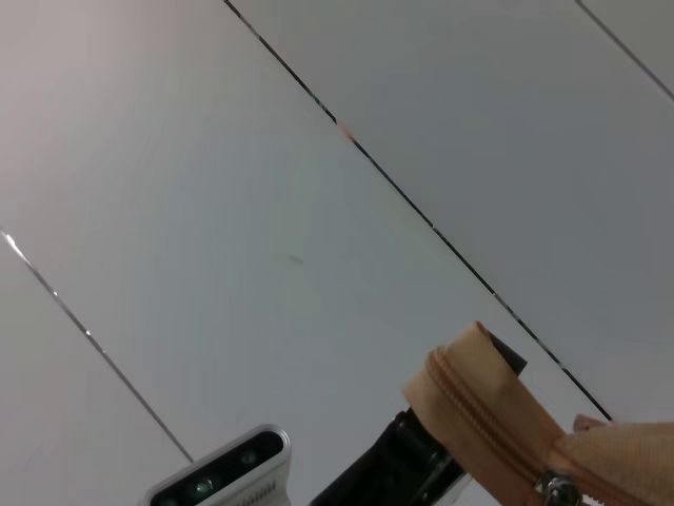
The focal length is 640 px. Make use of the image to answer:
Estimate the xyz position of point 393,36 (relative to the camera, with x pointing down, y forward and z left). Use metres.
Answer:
(-0.217, 0.641, -0.049)

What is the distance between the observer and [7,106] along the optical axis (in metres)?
0.789

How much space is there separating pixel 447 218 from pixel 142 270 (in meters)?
0.371

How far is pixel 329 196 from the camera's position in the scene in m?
0.810

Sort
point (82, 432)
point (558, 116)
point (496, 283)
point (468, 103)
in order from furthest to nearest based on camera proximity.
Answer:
point (496, 283) → point (82, 432) → point (468, 103) → point (558, 116)

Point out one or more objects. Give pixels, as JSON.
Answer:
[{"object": "zipper", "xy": [495, 427]}]

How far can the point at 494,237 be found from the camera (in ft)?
2.390

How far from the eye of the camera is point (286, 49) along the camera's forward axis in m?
0.825

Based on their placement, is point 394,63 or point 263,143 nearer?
point 394,63

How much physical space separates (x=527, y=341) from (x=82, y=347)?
52.6cm

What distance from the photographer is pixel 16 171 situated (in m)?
0.769

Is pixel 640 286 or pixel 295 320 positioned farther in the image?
pixel 295 320

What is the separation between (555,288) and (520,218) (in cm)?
9.3

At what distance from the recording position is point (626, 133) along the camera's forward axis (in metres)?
0.495

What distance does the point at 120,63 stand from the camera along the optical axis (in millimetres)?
821

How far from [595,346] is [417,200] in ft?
0.884

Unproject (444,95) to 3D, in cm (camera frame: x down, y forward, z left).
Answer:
(-15.8, 63.6, -10.0)

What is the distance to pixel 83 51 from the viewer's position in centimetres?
81.9
